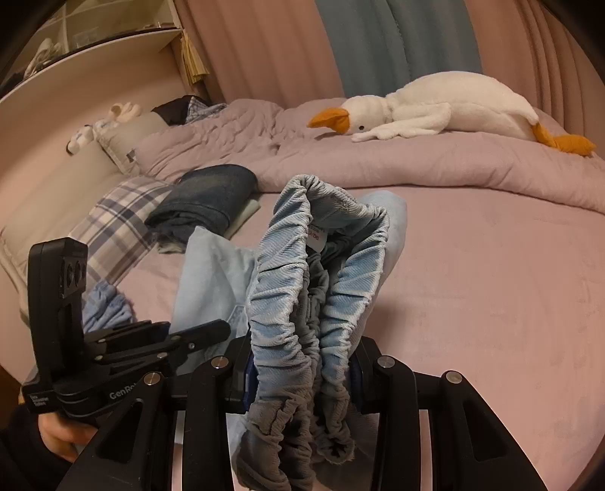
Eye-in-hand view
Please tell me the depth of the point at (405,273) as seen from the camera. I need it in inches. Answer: 10.4 in
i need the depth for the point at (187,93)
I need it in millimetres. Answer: 1051 mm
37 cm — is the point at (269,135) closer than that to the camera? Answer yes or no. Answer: No
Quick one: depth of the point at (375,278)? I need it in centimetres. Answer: 8.5 cm
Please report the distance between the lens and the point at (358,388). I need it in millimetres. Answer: 72 mm
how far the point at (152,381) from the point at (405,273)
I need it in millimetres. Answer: 271 mm
